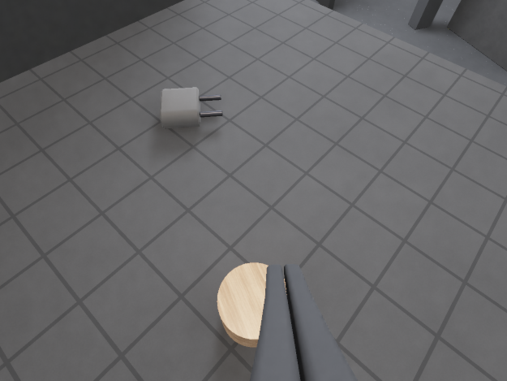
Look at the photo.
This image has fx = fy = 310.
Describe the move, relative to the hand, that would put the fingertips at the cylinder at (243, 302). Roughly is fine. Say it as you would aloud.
Left two centimetres, down three centimetres, forward two centimetres
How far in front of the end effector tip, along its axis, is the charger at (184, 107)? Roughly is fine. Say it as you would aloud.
Fifteen centimetres
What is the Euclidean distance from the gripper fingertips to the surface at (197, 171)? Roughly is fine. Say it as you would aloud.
Twelve centimetres
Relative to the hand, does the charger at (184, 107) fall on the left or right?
Left
